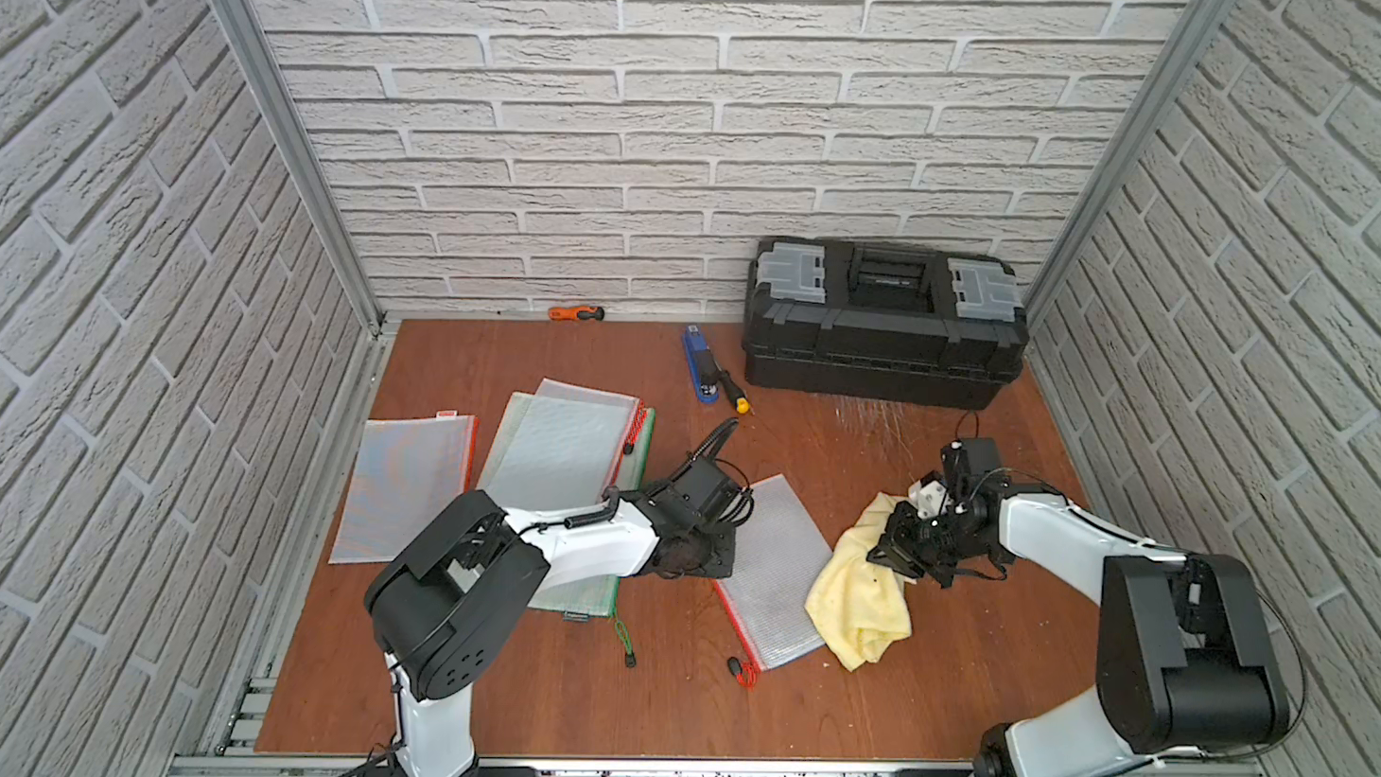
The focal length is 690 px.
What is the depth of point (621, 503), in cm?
67.3
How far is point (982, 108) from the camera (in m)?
0.968
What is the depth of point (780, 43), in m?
0.896
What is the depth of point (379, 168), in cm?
104.4
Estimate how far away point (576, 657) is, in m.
0.861
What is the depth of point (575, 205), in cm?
109.4
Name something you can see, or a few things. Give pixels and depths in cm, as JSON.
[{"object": "orange black tool", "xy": [554, 313], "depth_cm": 123.7}, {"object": "blue utility knife", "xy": [703, 362], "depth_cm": 115.8}, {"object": "black plastic toolbox", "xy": [826, 315], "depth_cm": 100.3}, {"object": "yellow black screwdriver", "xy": [741, 401], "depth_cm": 109.3}]
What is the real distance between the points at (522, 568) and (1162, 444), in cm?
89.3
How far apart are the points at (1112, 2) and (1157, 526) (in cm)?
68.7
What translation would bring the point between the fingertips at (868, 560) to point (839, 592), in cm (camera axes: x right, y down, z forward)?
-4.3, 3.9, -1.5
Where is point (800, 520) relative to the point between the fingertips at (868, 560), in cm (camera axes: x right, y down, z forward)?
-7.9, -4.1, 6.7
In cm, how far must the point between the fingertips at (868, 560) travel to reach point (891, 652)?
11.7
